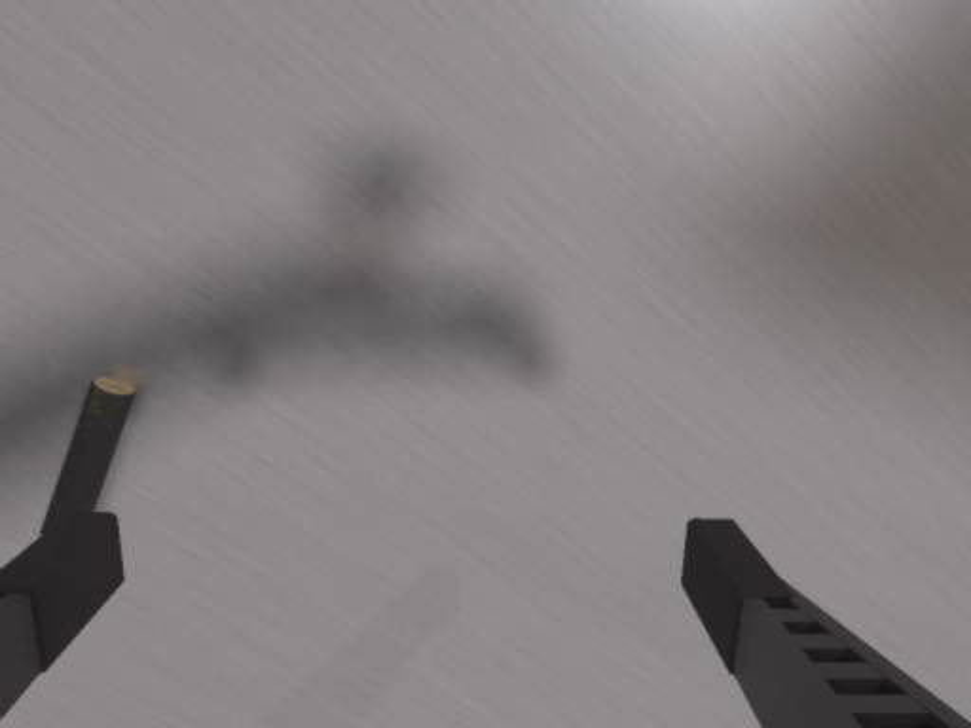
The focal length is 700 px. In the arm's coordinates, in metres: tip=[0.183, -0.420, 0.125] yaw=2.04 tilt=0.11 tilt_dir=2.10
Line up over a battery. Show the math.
Battery: at (90, 450)
Spot straight below the gripper: (399, 430)
Error right in the image ≈ -0.076 m
Error up in the image ≈ 0.000 m
Image right, in the arm's axes = (cos(yaw), sin(yaw)) = (cos(2.04), sin(2.04)) = (-0.452, 0.892)
Image up, in the arm's axes = (-sin(yaw), cos(yaw)) = (-0.892, -0.452)
Move = error right × image right + error up × image up = -0.076 × (-0.452, 0.892) + 0.000 × (-0.892, -0.452) = (0.034, -0.068) m
New position = tip + move = (0.183, -0.420) + (0.034, -0.068) = (0.217, -0.488) m
Length of the move = √(0.034² + (-0.068)²) = 0.076 m
Lined up before moving (within 0.02 m)? 0.076 ≥ 0.02, so no
